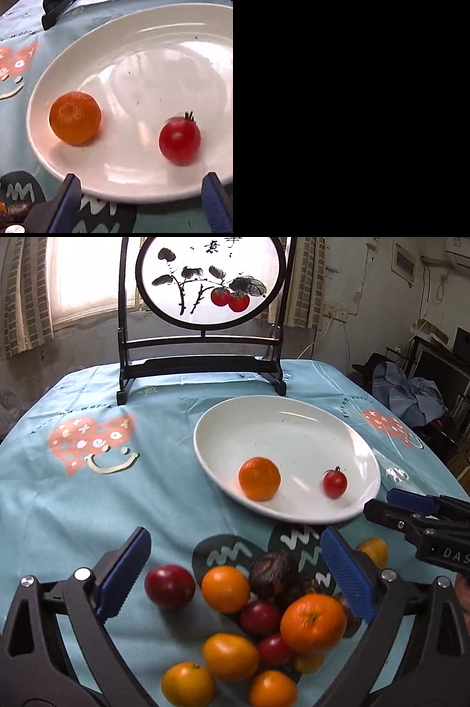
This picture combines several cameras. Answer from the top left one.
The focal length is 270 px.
Question: will need to grip the orange mandarin at (75, 117), how wide is it
Answer: around 4.7 cm

Question: Depth to the red cherry tomato at (179, 139), please.
Answer: around 17.9 cm

Question: For my lab report, what is the width of the red cherry tomato at (179, 139)?
Answer: around 3.0 cm

